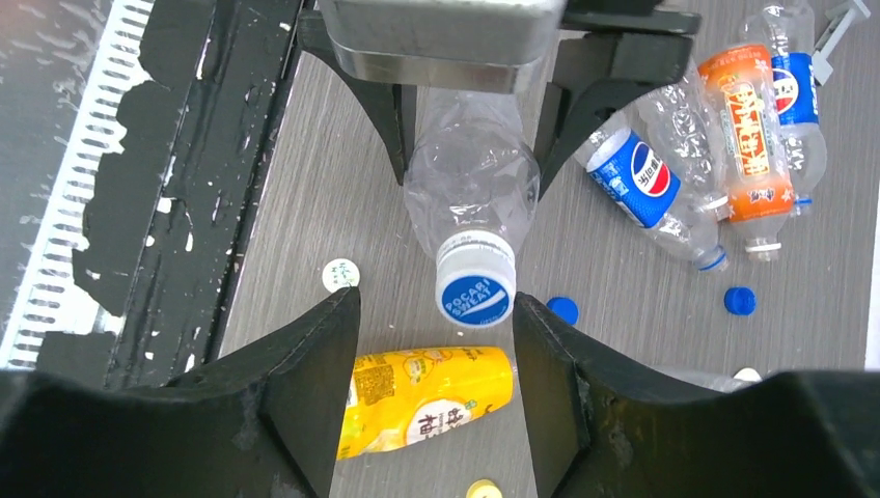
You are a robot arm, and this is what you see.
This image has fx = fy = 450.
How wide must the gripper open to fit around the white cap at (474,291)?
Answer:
28 millimeters
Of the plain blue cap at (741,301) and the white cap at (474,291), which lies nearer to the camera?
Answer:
The white cap
